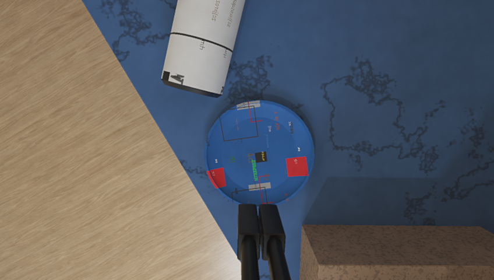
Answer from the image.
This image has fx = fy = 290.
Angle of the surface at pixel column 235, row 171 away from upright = 90°
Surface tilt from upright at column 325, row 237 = 0°
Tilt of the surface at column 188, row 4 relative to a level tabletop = 28°
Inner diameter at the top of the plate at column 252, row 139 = 128 mm
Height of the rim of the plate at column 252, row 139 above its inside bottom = 7 mm
